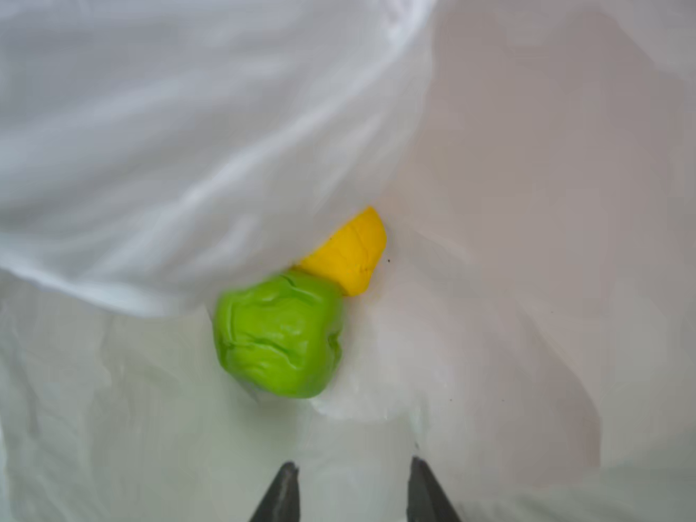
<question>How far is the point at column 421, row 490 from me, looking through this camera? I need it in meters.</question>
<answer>about 0.077 metres</answer>
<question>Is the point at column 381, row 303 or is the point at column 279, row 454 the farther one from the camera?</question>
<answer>the point at column 381, row 303</answer>
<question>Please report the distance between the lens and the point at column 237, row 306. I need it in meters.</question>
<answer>about 0.187 metres</answer>
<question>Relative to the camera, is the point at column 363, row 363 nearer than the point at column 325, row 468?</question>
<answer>no</answer>
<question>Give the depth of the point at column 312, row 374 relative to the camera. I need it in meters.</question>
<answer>about 0.186 metres</answer>
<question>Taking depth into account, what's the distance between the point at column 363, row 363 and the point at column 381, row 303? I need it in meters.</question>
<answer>about 0.048 metres</answer>
